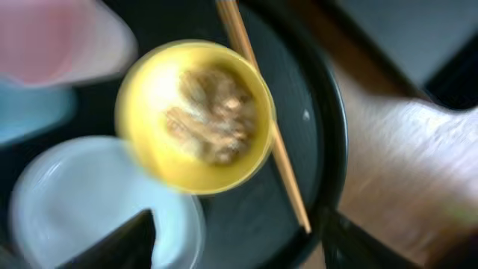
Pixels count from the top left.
* **the yellow bowl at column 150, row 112 lateral offset from jaws (centimetres; positive means right):** -8
* **the yellow bowl range from camera (centimetres):** 22
